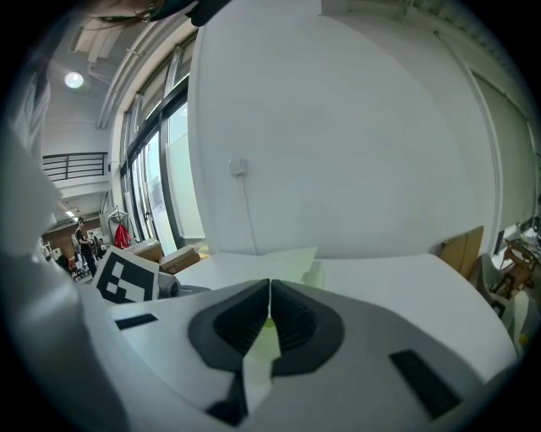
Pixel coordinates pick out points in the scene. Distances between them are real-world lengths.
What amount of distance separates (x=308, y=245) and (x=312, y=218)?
0.453ft

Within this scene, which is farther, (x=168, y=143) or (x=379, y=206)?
(x=168, y=143)

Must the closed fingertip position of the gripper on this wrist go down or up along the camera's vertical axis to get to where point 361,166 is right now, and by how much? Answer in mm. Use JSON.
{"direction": "up", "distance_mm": 269}

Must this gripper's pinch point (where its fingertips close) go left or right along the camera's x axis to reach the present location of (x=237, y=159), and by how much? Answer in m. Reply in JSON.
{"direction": "left", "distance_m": 0.185}

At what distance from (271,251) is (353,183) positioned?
20.90 inches

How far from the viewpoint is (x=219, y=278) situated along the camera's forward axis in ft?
1.690

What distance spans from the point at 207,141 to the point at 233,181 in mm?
350

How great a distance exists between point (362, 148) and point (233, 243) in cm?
85.4

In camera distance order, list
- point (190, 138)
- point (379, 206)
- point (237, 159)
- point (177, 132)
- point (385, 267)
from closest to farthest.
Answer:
point (385, 267)
point (379, 206)
point (237, 159)
point (190, 138)
point (177, 132)

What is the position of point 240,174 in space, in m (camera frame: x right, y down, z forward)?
(-0.178, -0.229, 0.667)

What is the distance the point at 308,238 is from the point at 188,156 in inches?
58.51

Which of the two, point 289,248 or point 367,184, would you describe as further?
point 289,248

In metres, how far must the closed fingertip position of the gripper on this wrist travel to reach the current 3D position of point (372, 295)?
0.370

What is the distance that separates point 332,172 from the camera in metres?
0.515

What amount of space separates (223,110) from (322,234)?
3.003 ft

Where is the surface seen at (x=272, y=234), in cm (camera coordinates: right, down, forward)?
(-0.2, 9.7, 66.9)

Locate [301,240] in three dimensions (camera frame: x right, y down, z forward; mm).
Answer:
(142, 125, 619)

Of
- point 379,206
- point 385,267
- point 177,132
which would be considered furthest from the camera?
point 177,132

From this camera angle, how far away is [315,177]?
0.544 m

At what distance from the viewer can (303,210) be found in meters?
0.590

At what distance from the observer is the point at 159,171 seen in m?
1.384

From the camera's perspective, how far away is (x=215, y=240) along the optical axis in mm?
810

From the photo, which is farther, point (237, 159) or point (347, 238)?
point (237, 159)

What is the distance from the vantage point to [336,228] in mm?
550

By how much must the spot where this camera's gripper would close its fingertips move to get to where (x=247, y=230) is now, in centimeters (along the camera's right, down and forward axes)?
(-14.0, 3.3, 61.3)

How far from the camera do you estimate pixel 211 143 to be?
0.690m

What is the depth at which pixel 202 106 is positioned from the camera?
0.662 m
